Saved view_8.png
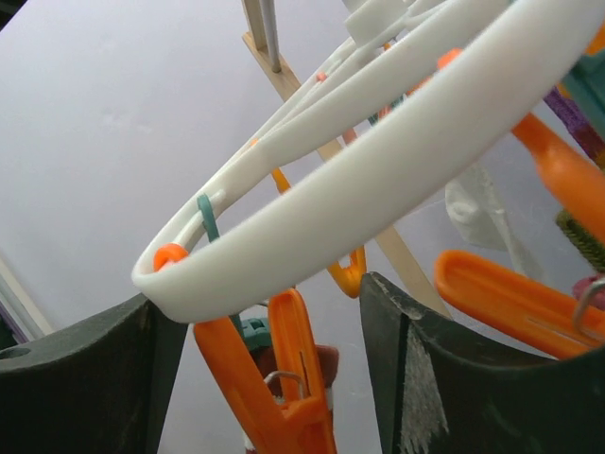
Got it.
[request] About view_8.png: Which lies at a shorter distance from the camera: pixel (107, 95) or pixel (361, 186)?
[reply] pixel (361, 186)
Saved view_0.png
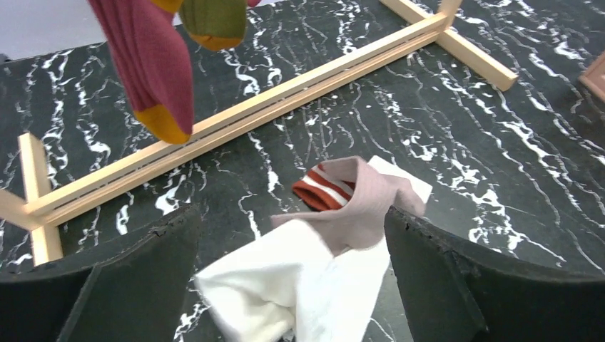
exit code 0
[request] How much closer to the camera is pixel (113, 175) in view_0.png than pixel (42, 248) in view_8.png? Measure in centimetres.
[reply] 41.6
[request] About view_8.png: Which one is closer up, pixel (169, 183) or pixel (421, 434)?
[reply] pixel (421, 434)
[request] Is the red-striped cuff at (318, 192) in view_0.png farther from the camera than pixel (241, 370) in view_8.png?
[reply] yes
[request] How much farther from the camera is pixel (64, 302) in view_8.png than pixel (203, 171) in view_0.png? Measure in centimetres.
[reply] 38.4
